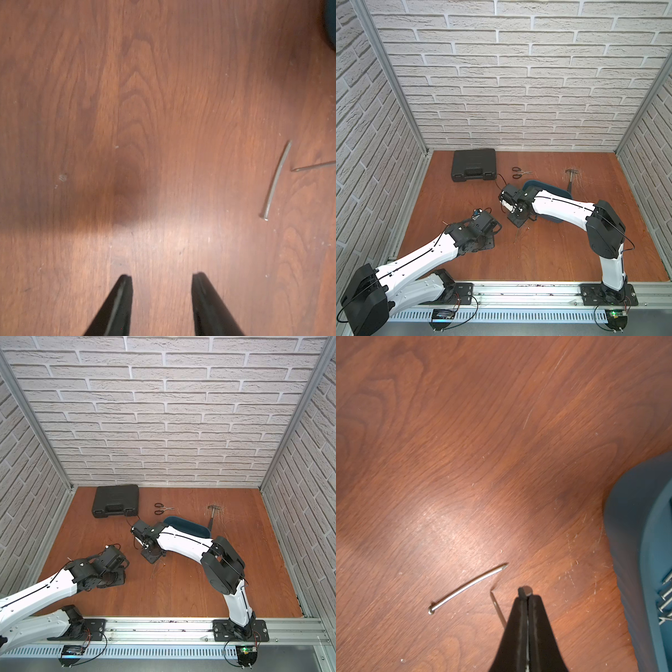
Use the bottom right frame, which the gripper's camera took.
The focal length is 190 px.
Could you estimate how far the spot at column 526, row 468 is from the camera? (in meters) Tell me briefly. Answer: 0.129 m, roughly.
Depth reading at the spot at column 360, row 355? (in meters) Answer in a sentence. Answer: The depth is 0.117 m.
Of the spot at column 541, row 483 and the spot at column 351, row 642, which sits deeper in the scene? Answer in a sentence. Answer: The spot at column 351, row 642 sits farther back.
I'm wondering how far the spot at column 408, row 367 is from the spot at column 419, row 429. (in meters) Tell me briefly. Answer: Looks like 0.031 m.
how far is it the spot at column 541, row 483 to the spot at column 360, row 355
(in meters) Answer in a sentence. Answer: I'd say 0.124 m.
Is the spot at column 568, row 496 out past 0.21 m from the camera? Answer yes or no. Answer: No
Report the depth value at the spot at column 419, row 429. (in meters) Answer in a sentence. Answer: The spot at column 419, row 429 sits about 0.126 m away.
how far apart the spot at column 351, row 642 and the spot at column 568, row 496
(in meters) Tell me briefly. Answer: Approximately 0.197 m.
